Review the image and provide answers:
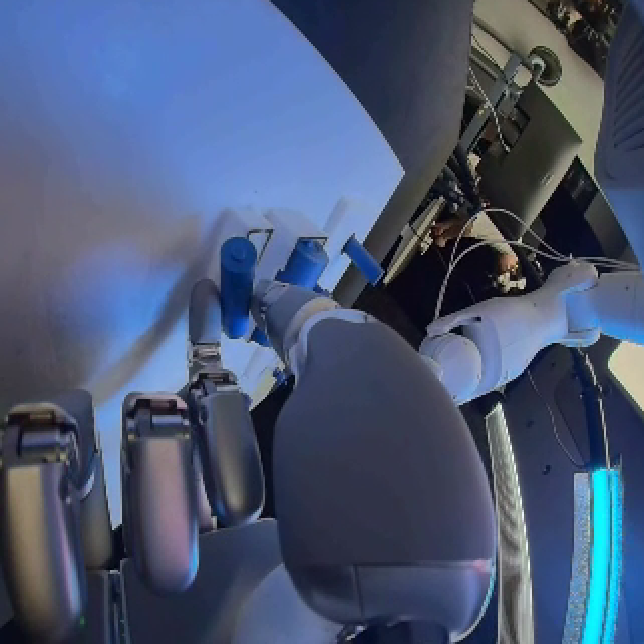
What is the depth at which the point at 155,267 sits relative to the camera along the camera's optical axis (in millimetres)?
87

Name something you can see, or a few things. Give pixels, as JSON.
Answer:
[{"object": "small blue peg", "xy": [239, 285]}]

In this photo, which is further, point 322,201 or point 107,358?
point 322,201

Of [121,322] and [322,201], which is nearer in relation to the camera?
[121,322]

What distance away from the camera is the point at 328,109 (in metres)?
0.120

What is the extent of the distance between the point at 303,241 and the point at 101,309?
3.86 inches

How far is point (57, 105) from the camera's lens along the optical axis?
0.105 ft

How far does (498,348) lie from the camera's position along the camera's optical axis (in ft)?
1.242

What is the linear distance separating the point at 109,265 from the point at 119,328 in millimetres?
26

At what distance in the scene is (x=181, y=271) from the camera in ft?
0.330

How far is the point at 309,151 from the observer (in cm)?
13.0

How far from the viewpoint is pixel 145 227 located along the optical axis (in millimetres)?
73

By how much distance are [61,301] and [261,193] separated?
89 millimetres

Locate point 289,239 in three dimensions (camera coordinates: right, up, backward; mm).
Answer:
(-15, 32, -130)

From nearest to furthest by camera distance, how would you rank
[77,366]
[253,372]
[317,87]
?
[77,366] < [317,87] < [253,372]

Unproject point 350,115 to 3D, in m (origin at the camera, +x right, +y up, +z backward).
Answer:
(0.020, 0.093, -0.140)

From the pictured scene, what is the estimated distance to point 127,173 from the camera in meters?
0.058

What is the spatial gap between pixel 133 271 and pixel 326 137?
108 millimetres
